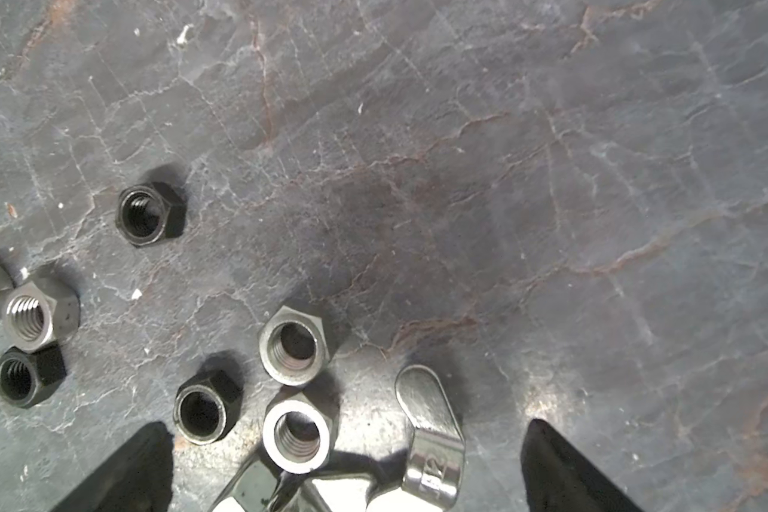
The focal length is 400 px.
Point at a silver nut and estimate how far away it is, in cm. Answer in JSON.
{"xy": [40, 319], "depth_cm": 16.4}
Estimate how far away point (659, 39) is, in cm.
12.2
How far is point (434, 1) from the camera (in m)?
0.134
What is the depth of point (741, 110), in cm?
11.9
